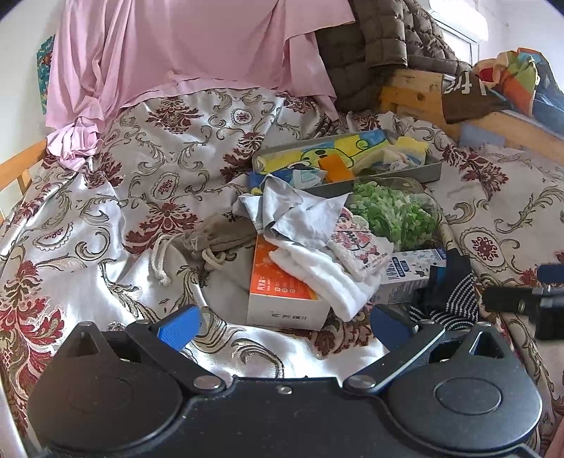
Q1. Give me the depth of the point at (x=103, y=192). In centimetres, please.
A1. Around 40.7 cm.

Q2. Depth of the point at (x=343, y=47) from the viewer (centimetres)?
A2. 69.8 cm.

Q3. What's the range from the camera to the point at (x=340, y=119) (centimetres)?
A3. Around 78.2 cm.

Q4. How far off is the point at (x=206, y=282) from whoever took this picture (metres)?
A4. The depth is 0.302 m.

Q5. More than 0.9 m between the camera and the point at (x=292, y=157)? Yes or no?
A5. no

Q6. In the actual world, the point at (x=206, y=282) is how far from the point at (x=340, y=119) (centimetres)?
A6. Approximately 71.2 cm.

